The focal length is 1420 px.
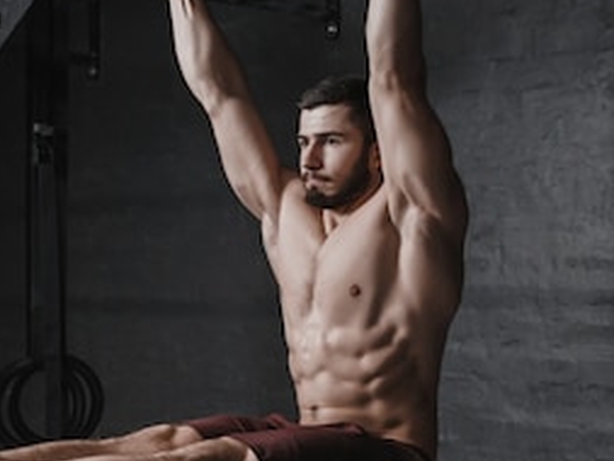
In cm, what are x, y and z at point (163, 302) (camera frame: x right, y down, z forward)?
(-49, 24, 482)

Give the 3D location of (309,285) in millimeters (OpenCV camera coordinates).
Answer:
(5, 124, 3238)

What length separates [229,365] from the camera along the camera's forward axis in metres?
4.59

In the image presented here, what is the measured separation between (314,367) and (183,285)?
1660 millimetres

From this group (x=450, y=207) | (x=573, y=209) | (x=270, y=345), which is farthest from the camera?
(x=270, y=345)

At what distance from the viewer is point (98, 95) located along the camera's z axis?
16.8 ft

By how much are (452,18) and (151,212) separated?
141cm

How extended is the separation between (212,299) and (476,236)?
3.61 feet

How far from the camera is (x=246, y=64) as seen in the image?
4.58 metres

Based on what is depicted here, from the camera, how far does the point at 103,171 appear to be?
5.10 meters

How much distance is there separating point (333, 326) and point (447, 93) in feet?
3.59

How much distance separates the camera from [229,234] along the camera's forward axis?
15.0ft

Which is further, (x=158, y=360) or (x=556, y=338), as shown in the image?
(x=158, y=360)

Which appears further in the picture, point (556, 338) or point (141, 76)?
point (141, 76)

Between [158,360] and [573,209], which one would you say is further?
[158,360]

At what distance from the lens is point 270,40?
14.7ft

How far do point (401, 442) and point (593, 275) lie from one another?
0.86 m

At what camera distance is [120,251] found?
5.01m

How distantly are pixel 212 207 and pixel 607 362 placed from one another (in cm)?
158

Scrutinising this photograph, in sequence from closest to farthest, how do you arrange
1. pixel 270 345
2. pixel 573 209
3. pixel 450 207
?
pixel 450 207, pixel 573 209, pixel 270 345

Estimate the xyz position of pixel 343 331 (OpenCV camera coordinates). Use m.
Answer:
(0.08, 0.22, 3.10)

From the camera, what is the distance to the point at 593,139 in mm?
3599

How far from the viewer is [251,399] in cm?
450
